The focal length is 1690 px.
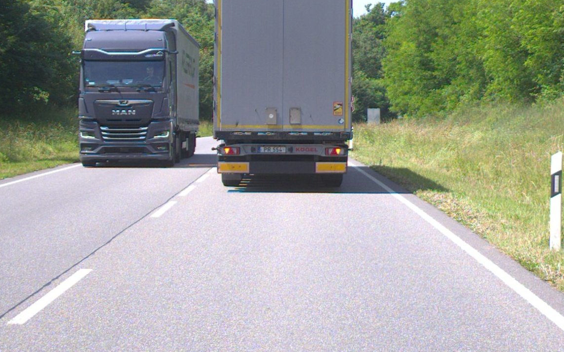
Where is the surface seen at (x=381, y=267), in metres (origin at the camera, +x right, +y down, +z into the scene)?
(0.98, 0.89, 16.43)

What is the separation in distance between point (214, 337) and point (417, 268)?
5666mm

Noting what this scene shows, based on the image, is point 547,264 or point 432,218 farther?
point 432,218

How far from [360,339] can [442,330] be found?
2.56 ft

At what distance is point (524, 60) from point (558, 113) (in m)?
8.31

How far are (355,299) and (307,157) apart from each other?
19780 mm

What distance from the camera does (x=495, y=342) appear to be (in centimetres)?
1106

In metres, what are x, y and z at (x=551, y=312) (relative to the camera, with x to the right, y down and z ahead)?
(2.06, 1.04, 12.88)

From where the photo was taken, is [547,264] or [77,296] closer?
[77,296]

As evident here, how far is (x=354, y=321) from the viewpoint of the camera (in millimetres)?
12240

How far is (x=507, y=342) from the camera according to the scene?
436 inches

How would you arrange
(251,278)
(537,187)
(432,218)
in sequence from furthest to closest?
(537,187), (432,218), (251,278)

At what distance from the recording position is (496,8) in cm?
7461

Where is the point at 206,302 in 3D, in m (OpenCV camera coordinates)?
(-0.60, 0.99, 13.41)

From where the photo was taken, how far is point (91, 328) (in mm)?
11829

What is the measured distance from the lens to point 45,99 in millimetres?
74464

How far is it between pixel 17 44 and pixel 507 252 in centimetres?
5606

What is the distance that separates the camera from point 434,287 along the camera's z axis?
575 inches

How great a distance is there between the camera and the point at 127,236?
65.7 feet

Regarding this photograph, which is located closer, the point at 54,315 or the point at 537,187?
the point at 54,315

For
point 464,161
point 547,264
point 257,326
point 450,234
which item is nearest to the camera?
point 257,326

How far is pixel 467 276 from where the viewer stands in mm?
15635

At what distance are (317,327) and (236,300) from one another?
1.66m
